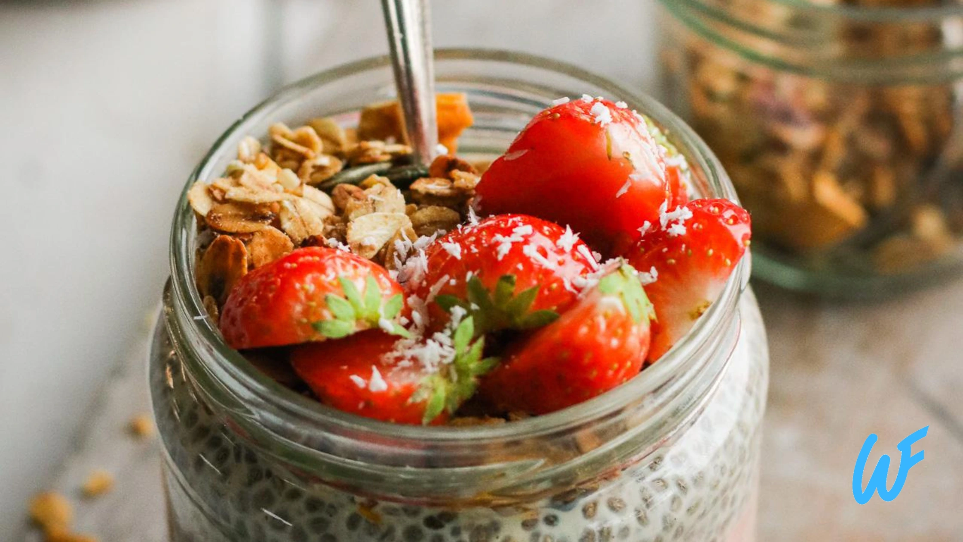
[request] How wide does the glass mason jar located at (462, 469) measure?
A. 4 in
B. 2 in
C. 6 in
[reply] A
[request] Across, is the whole strawberry located at (584, 173) bigger than 0.5 in?
A. Yes
B. No
[reply] A
[request] nearer the camera? the dried fruit piece located at (394, 121) or the glass mason jar located at (462, 469)
A. the glass mason jar
B. the dried fruit piece
[reply] A
[request] Compute the real length of the halved strawberry located at (395, 374).
[reply] 1 in.
[request] How far is the whole strawberry located at (584, 173) from the dried fruit piece located at (394, 121)?
A. 2 in
B. 4 in
[reply] A
[request] Before I go further, how long is the jar rim located at (441, 434)?
A. 3 in
B. 5 in
[reply] A
